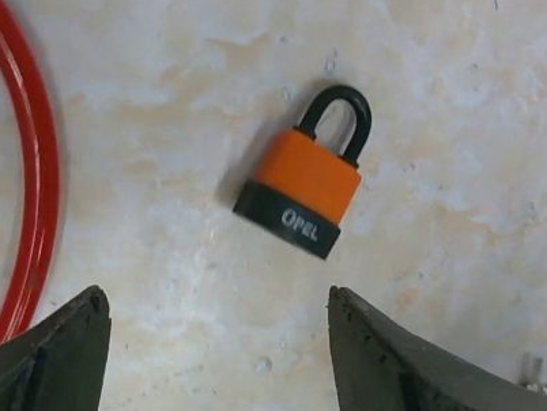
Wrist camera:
> need width of the padlock at pixel <301, 188>
(in millimeters)
42
